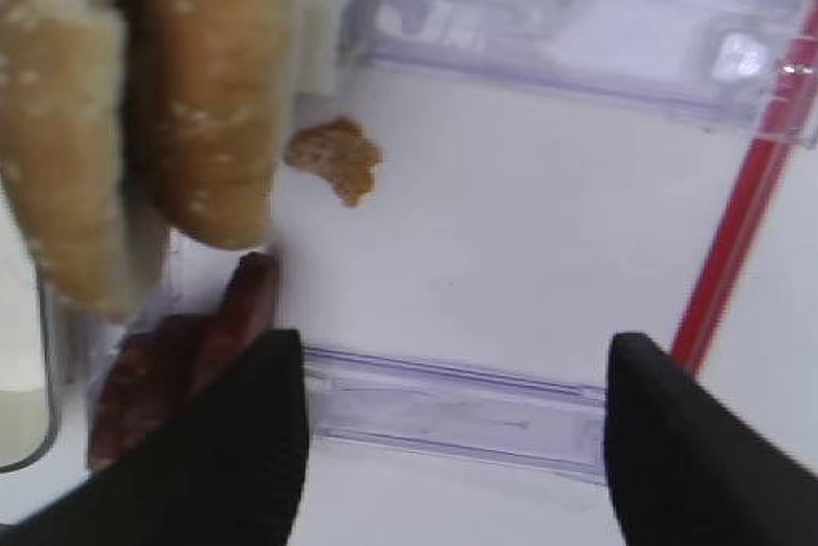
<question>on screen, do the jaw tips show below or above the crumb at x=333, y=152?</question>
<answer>below</answer>
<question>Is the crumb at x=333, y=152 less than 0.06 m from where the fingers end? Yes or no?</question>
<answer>no</answer>
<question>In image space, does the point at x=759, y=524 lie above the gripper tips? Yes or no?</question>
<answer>no</answer>
